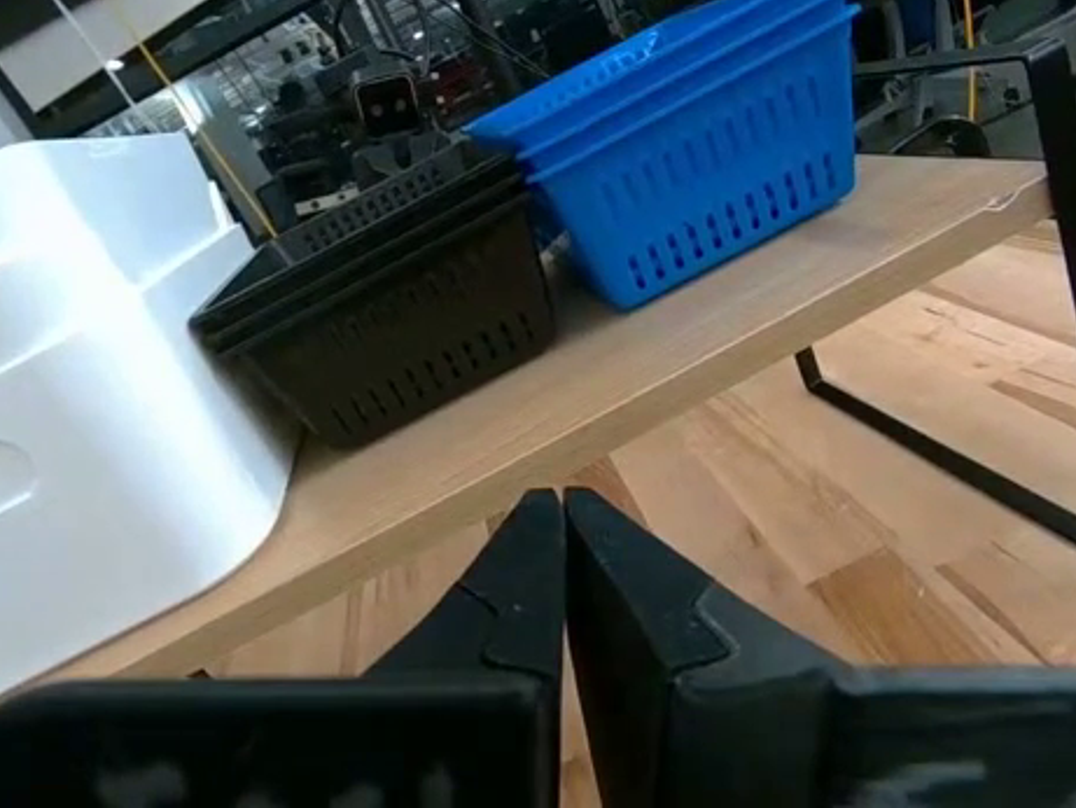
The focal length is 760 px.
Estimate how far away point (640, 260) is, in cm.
25.2
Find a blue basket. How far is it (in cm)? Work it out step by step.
Location: (724, 164)
Edges: (572, 239), (850, 94)
Apparent size = √((850 - 572)² + (239 - 94)²) = 314 px
Actual size ≈ 10.0 cm
Distance = focal length · actual size / apparent size = 760 · 10.0 / 314 = 24.2 cm
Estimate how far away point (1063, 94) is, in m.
0.201
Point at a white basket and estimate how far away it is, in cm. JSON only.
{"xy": [8, 468], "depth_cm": 20.1}
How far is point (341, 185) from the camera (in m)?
0.569
